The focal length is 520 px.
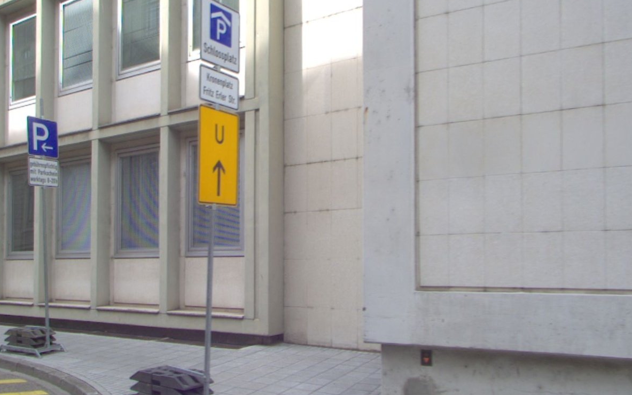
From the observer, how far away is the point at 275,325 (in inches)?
349

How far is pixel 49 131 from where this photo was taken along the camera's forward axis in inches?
326

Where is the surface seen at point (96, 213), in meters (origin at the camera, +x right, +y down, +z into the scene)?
(-4.67, 0.30, 10.68)

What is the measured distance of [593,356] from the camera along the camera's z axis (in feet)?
15.2

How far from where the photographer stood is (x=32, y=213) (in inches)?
522

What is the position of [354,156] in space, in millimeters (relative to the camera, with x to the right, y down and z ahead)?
(600, -631, 8896)

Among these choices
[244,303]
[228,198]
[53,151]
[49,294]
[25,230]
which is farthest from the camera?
[25,230]

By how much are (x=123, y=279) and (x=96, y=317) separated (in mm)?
950

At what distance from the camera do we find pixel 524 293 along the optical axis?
4.87 meters

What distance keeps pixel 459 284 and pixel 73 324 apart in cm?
916

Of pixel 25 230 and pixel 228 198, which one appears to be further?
pixel 25 230

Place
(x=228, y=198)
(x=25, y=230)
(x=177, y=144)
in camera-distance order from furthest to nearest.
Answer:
(x=25, y=230) > (x=177, y=144) > (x=228, y=198)

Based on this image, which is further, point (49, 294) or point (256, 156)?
point (49, 294)

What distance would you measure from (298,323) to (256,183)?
2460 millimetres

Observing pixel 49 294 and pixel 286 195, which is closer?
pixel 286 195

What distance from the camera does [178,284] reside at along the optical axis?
9887 mm

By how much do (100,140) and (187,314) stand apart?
422cm

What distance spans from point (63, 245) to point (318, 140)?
263 inches

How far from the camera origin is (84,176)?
1143cm

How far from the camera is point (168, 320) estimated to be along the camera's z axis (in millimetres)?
9547

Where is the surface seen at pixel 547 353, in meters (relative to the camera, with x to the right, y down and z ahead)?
(1.96, 1.30, 4.71)

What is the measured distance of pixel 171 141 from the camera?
10.1 metres

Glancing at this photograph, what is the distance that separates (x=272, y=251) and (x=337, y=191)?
146 cm
